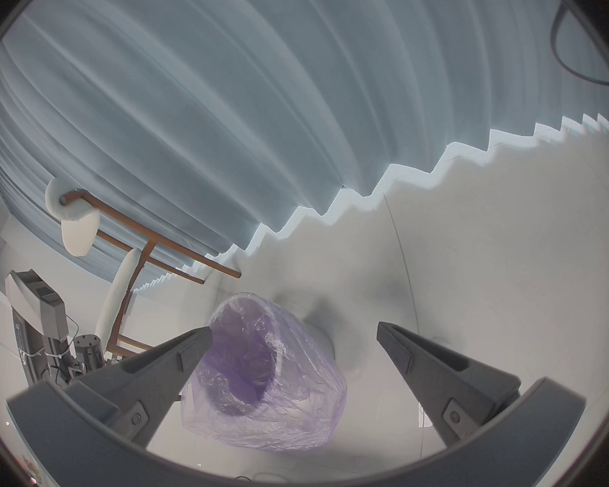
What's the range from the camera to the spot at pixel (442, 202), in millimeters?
419 millimeters
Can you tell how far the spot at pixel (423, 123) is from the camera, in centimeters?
33.9 centimeters
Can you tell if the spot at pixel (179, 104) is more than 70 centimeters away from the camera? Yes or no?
No
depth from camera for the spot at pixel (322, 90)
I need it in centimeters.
29.8 centimeters
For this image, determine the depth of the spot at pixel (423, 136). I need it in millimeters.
374 millimeters
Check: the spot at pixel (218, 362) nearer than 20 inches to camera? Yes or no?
Yes
